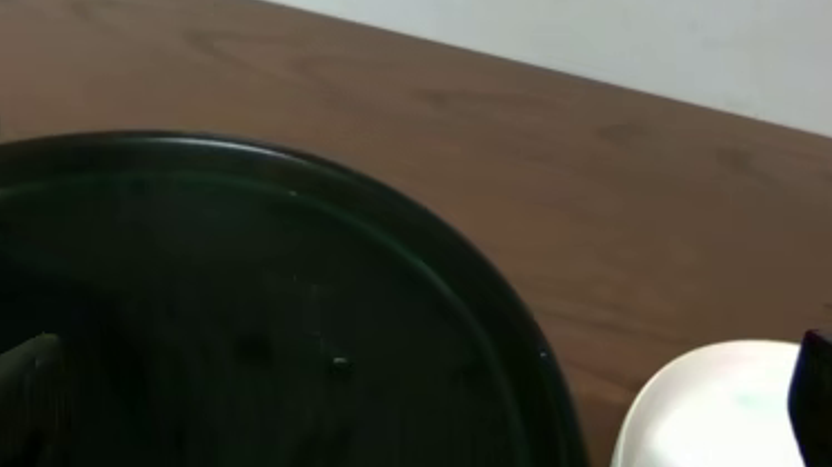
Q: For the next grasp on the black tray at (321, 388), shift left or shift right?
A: left
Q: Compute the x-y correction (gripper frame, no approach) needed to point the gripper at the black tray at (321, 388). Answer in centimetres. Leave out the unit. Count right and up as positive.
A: -4.3, -15.6
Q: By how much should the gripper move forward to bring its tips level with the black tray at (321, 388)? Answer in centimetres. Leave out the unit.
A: 16.1
